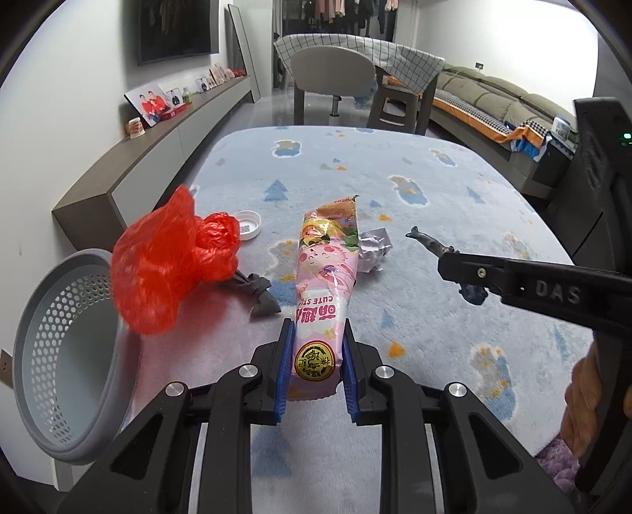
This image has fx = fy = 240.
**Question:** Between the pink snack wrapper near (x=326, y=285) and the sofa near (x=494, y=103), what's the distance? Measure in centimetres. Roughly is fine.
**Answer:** 275 centimetres

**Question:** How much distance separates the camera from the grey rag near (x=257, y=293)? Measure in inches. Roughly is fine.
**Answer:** 8 inches

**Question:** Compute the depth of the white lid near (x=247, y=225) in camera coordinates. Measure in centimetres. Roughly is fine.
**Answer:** 27 centimetres

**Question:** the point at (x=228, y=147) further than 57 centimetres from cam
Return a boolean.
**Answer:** false

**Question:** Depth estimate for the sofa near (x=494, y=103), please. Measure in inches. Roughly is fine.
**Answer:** 59 inches

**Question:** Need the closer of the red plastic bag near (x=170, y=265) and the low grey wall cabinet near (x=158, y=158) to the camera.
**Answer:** the red plastic bag

